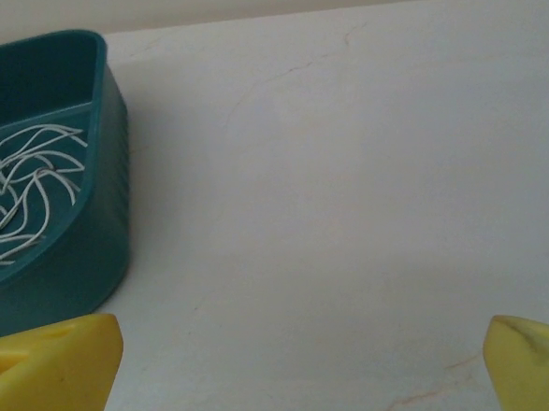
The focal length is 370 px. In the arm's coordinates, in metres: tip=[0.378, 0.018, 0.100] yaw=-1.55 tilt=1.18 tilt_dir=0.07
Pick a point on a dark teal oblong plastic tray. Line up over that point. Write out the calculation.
Dark teal oblong plastic tray: pixel (57, 81)
Spot straight below the gripper: (323, 409)
Offset right in the picture ≈ -0.217 m
Offset up in the picture ≈ 0.246 m
Picture right, in the arm's axes = (cos(yaw), sin(yaw)) = (cos(-1.55), sin(-1.55)) = (0.021, -1.000)
Picture up, in the arm's axes = (-sin(yaw), cos(yaw)) = (1.000, 0.021)
Move = offset right × picture right + offset up × picture up = -0.217 × (0.021, -1.000) + 0.246 × (1.000, 0.021) = (0.241, 0.222) m
New position = tip + move = (0.378, 0.018) + (0.241, 0.222) = (0.619, 0.240) m
Distance to move = √(0.241² + 0.222²) = 0.328 m
Lined up already (within 0.02 m)? 0.328 ≥ 0.02, so no
